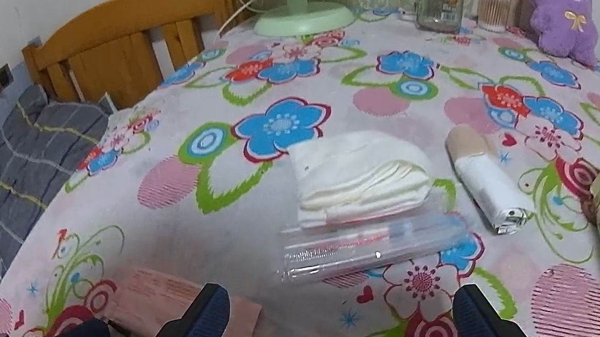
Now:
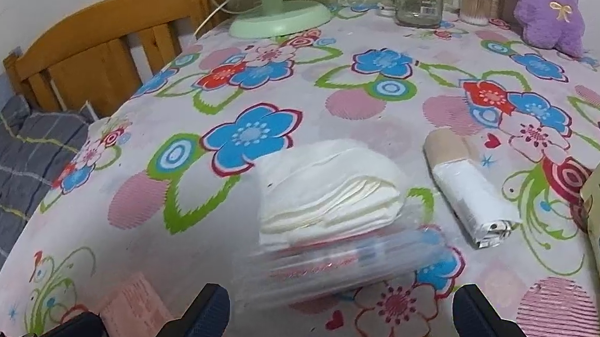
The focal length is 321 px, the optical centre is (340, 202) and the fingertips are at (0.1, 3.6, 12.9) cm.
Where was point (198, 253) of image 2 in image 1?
[231, 232]
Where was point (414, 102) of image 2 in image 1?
[436, 102]
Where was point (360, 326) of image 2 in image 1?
[389, 300]
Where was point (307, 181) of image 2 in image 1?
[343, 165]
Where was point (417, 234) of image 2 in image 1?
[442, 217]
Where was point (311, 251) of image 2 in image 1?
[345, 228]
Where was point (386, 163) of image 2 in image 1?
[416, 151]
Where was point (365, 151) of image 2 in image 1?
[395, 140]
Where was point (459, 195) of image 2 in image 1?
[479, 185]
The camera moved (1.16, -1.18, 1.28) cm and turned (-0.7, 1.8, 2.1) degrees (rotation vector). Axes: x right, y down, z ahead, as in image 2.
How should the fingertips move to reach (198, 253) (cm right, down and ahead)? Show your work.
In image 1: (231, 232)
Lens distortion: too large to triangulate
Depth by eye ≈ 17.5 cm
Right of the camera ≈ -8.5 cm
Down from the camera ≈ 3.0 cm
From the fingertips = (right, down, depth) - fingertips = (-8.5, 3.0, 17.5) - (0.1, 3.6, 12.9) = (-8.6, -0.6, 4.6) cm
Between the fingers? no
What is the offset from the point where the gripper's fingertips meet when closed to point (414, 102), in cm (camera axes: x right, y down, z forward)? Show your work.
In image 1: (436, 102)
Lens distortion: small
Without the rotation = (436, 102) rotated by (0.7, -1.8, -2.1) degrees = (422, 95)
Disparity in x = 422 - 414 = 8 px, too small to triangulate
Depth by eye ≈ 27.0 cm
Right of the camera ≈ 6.6 cm
Down from the camera ≈ -8.9 cm
From the fingertips = (right, down, depth) - fingertips = (6.6, -8.9, 27.0) - (0.1, 3.6, 12.9) = (6.5, -12.5, 14.1) cm
Between the fingers? no
